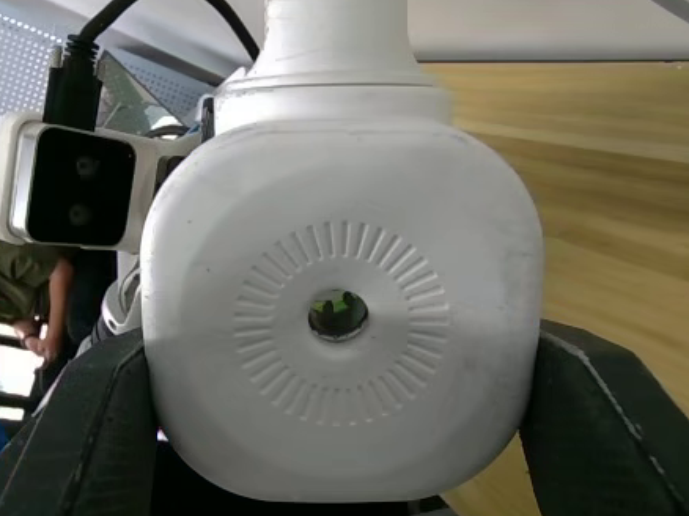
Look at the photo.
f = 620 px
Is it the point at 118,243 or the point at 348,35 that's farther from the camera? point at 118,243
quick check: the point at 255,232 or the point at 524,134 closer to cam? point at 255,232
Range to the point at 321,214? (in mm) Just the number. 81
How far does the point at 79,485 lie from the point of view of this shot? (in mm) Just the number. 59
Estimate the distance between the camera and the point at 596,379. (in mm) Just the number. 78
